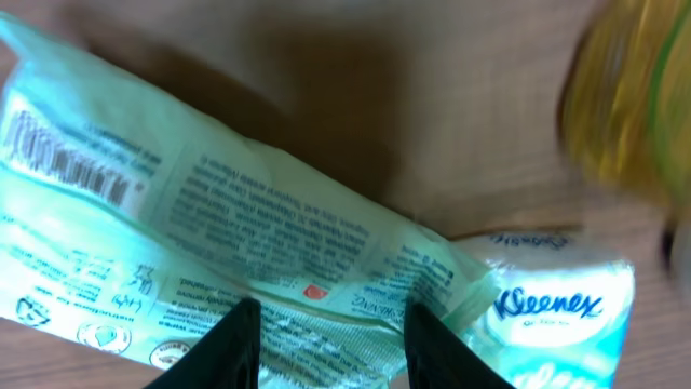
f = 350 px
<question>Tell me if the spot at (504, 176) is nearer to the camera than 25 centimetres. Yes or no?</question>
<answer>Yes.</answer>
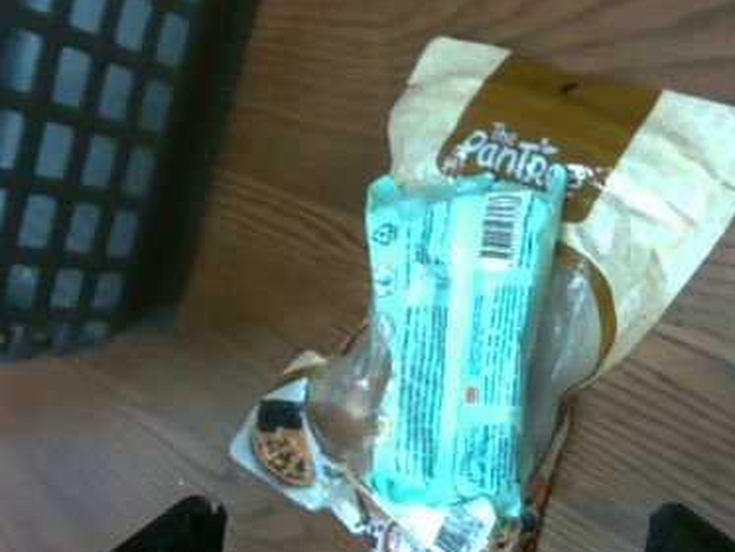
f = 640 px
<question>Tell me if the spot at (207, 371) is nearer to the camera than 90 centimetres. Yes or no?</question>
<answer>Yes.</answer>
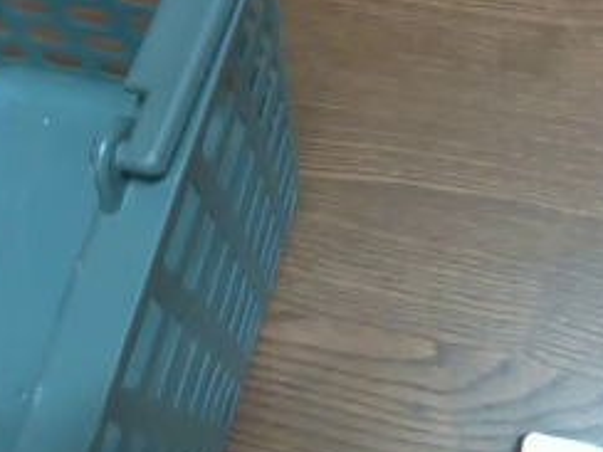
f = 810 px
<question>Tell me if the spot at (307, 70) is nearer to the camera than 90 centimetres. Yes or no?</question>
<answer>Yes.</answer>
